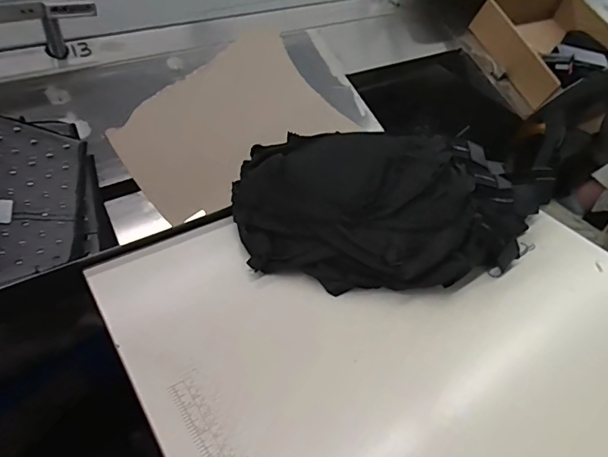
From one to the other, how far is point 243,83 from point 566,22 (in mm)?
1006

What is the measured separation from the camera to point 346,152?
0.570 meters

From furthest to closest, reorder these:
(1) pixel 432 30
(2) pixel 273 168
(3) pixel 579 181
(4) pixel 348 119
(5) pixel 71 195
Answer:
(3) pixel 579 181 → (1) pixel 432 30 → (4) pixel 348 119 → (5) pixel 71 195 → (2) pixel 273 168

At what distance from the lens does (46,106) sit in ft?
2.254

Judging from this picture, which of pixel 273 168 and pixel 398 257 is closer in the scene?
pixel 398 257

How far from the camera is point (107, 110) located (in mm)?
719

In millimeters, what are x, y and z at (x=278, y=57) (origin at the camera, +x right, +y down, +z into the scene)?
(-49, -326, 894)

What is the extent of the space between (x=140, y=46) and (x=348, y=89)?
0.386 metres

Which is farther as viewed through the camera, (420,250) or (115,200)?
(115,200)

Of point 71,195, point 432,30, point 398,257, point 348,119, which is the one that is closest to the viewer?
point 398,257

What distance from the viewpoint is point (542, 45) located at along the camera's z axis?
4.235 ft

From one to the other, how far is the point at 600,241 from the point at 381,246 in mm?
958

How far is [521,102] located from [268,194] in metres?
0.818

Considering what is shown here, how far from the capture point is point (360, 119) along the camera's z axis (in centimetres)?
90.5

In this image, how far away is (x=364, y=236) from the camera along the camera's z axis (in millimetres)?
500

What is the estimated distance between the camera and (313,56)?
92.6cm

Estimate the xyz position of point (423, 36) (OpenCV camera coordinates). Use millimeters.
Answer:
(297, -474, 1160)

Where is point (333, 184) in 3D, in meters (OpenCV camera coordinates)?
(0.033, -0.050, 0.526)

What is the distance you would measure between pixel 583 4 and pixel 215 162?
1.154 meters

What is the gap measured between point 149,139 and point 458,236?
48.5cm

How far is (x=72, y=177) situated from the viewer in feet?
2.018

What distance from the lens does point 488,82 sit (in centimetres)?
110.3

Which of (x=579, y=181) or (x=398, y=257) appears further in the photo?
(x=579, y=181)
